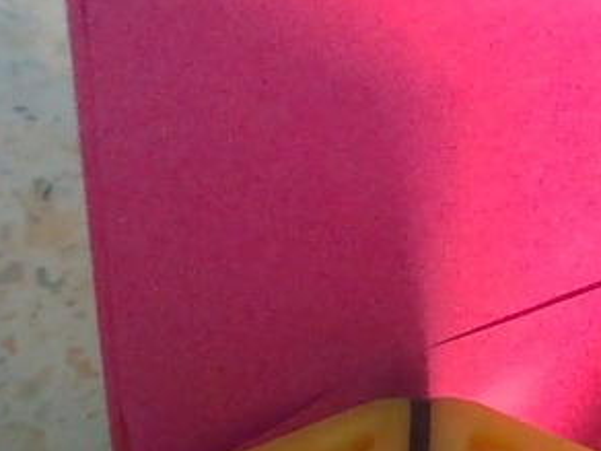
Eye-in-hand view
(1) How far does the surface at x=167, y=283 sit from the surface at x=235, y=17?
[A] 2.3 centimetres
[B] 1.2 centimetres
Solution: [A] 2.3 centimetres
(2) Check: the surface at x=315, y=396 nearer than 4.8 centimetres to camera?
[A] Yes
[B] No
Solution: [B] No
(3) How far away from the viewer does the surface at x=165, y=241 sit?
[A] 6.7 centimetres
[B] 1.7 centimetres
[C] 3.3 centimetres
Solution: [A] 6.7 centimetres
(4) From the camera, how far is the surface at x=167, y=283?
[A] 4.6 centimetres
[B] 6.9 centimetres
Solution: [B] 6.9 centimetres
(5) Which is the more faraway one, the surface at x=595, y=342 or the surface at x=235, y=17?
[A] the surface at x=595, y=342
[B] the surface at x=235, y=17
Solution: [A] the surface at x=595, y=342
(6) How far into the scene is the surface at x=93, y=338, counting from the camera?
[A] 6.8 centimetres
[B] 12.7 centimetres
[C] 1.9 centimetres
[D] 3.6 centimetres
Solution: [A] 6.8 centimetres
